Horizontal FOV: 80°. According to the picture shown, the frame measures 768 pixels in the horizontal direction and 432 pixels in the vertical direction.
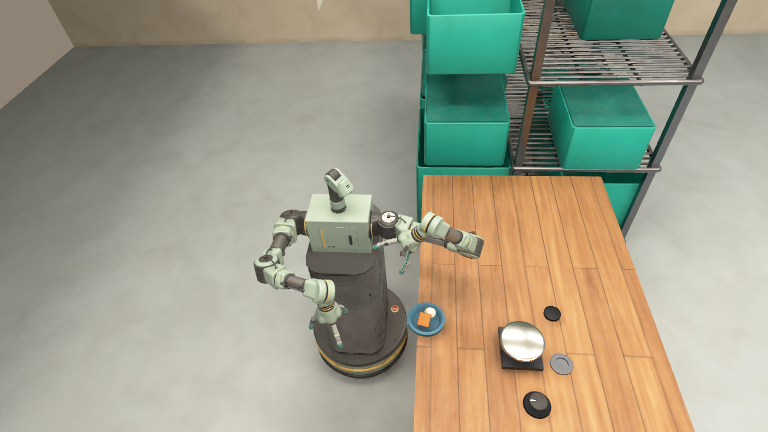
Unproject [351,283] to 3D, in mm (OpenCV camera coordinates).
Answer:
(-145, 301, 2062)

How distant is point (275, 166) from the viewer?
411.5 cm

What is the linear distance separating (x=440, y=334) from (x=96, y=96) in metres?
5.061

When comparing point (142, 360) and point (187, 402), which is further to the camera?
point (142, 360)

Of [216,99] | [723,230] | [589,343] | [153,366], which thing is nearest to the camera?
[589,343]

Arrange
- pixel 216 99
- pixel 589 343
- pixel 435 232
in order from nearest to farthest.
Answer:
pixel 435 232, pixel 589 343, pixel 216 99

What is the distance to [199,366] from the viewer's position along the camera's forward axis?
2.807 metres

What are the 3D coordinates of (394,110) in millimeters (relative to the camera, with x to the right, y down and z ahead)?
(105, -1057, 4628)

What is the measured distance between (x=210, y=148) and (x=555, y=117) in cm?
307.9

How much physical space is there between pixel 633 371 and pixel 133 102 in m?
5.249

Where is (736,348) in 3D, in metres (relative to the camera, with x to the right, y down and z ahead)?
(2.051, 0.771, 2.688)

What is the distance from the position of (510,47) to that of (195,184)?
9.421 feet

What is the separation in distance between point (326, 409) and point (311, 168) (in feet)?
7.002

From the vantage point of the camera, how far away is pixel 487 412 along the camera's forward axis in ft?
5.697

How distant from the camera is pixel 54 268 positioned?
342.7 centimetres

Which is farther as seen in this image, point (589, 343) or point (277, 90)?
point (277, 90)

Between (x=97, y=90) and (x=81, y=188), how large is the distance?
1.802m

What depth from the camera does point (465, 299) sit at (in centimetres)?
209.0

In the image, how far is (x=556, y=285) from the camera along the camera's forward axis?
2114mm

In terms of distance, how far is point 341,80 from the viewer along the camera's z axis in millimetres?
5104

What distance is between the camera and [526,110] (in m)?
2.548

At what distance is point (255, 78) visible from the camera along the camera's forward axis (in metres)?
5.248

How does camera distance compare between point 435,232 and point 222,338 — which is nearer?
point 435,232
